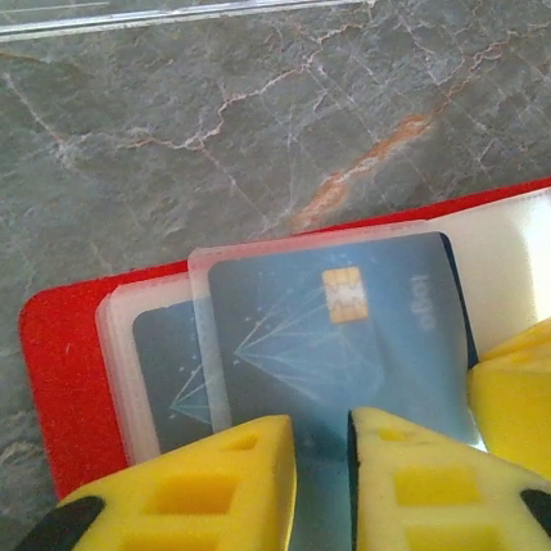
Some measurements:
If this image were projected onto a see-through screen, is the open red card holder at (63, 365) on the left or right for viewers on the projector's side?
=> left
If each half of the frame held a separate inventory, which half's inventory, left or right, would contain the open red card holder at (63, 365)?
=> left
